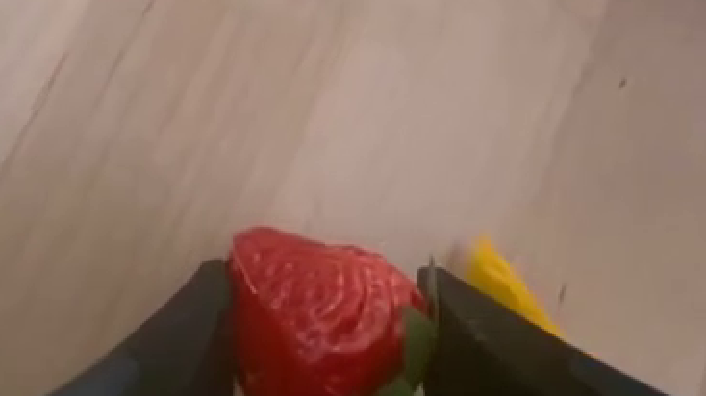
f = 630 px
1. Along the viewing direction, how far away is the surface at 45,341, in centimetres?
10.1 centimetres
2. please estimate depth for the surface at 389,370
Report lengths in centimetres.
9.1 centimetres
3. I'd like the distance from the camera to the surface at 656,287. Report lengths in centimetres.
13.4 centimetres
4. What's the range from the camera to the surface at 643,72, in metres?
0.140 metres
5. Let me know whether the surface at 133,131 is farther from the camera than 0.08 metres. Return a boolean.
true
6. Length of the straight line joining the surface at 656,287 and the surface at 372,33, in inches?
3.0 inches
